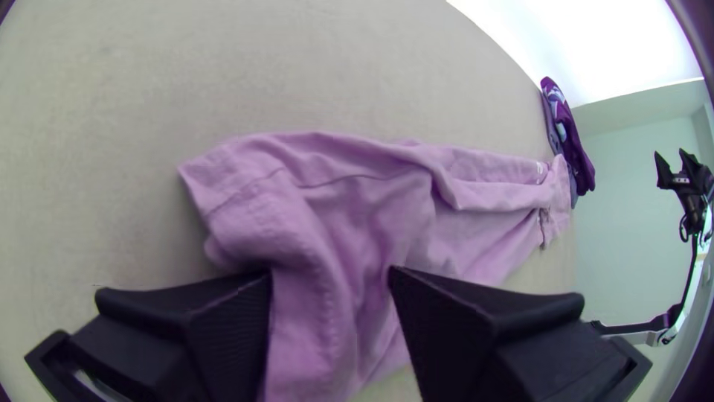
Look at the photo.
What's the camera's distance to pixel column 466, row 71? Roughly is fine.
23 centimetres
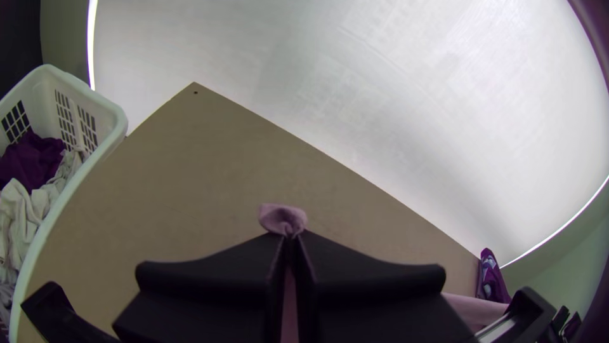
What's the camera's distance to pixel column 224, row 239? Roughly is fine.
23 centimetres
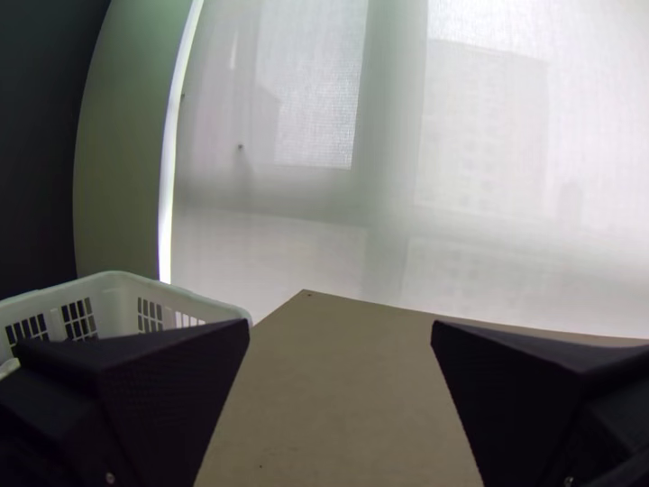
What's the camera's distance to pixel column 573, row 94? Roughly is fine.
42 centimetres
